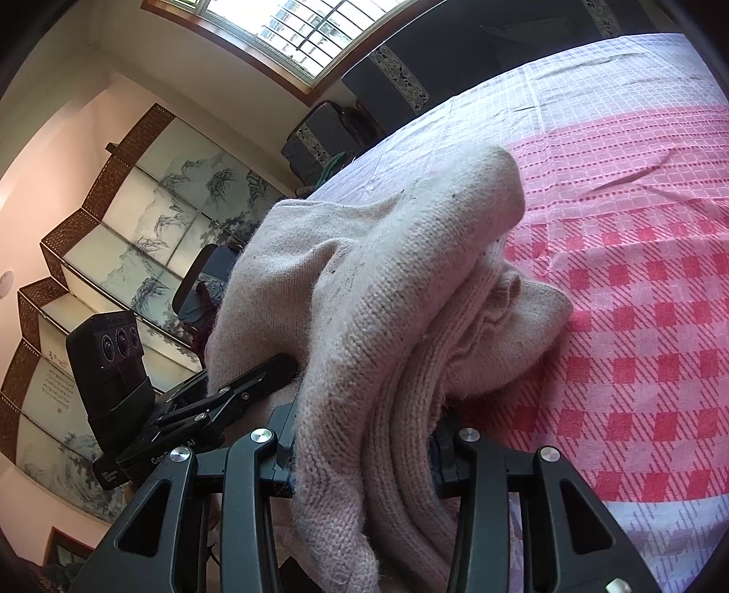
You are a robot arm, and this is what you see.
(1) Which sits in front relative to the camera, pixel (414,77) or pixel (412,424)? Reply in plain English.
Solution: Pixel (412,424) sits closer.
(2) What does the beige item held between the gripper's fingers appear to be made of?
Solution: It appears to be made of soft knitted yarn.
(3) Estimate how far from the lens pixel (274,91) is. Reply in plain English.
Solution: Maybe 129.8 cm.
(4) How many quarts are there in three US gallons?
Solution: There are twelve quarts in three US gallons.
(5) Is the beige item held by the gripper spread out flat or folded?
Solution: The beige item is folded over on itself.
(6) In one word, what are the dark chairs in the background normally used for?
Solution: Sitting
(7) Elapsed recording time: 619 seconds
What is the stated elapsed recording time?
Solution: 619 seconds
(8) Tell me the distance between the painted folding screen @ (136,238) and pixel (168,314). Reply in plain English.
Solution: I'd say 64.2 cm.
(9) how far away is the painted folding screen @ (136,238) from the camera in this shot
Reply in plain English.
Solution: 148.7 cm.
